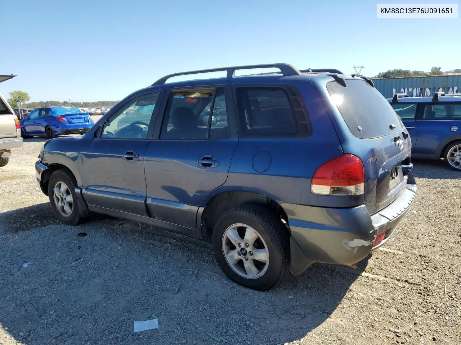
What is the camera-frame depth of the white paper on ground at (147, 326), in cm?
272.4
